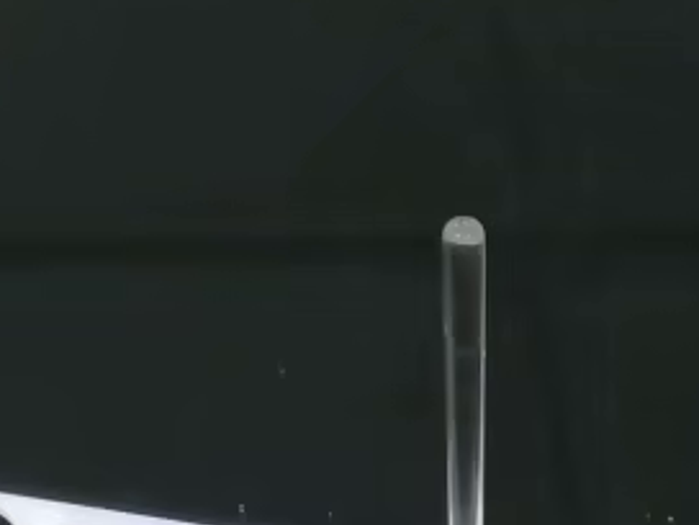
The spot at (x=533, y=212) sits 66.3 centimeters from the camera.
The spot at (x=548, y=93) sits 72.2 centimeters from the camera.
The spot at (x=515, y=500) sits 55.0 centimeters from the camera.
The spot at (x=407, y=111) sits 71.4 centimeters from the camera.
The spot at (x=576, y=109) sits 71.4 centimeters from the camera.
